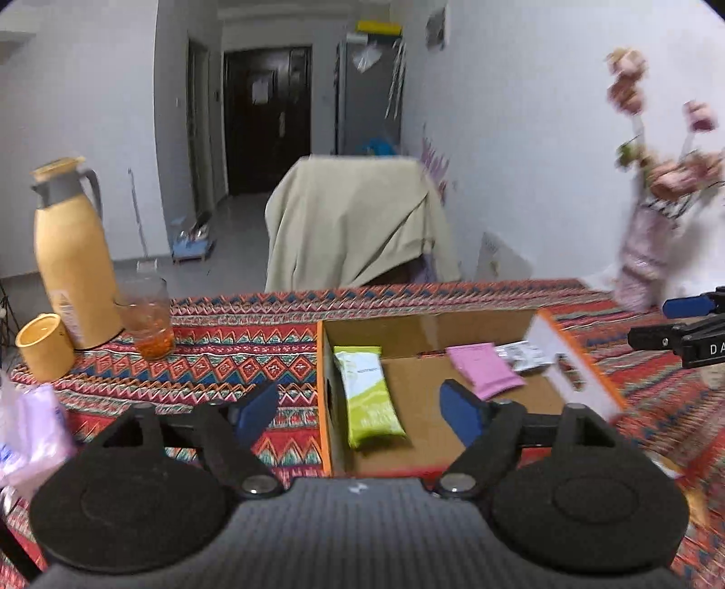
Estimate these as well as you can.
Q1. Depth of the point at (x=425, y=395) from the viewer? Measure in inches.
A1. About 15.4 inches.

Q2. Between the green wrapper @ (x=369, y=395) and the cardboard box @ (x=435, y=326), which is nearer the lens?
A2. Looks like the green wrapper.

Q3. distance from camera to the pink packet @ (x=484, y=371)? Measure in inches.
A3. The pink packet @ (x=484, y=371) sits about 15.7 inches away.

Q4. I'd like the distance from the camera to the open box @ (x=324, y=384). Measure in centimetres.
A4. Roughly 31.8 centimetres from the viewpoint.

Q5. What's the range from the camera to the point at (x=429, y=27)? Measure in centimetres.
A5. I'd estimate 165.5 centimetres.

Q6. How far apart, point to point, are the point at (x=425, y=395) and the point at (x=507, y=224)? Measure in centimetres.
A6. I'd say 114.2 centimetres.

